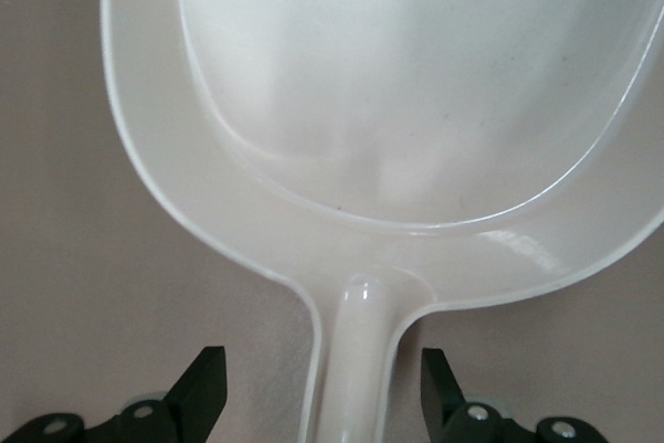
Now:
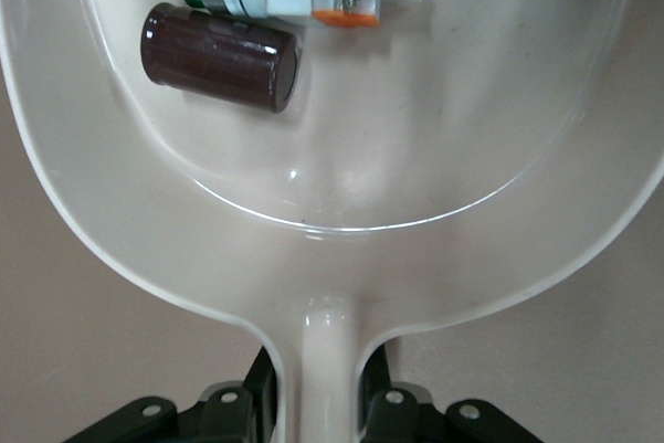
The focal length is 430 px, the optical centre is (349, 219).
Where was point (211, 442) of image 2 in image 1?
on the gripper
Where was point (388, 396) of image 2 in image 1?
on the gripper
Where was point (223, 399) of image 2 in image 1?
on the gripper
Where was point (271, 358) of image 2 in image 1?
on the gripper
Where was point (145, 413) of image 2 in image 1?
on the gripper
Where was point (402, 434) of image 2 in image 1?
on the gripper
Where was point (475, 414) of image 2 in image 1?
on the gripper
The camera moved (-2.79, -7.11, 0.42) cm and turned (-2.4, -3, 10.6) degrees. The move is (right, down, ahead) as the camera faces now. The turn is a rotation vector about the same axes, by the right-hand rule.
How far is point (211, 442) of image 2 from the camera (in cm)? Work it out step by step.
Same point in image 1: it moves with the camera, so can't triangulate
Depth by eye ≈ 9.1 cm
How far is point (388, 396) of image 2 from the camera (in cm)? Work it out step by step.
Same point in image 1: it moves with the camera, so can't triangulate
Depth by eye ≈ 11.8 cm
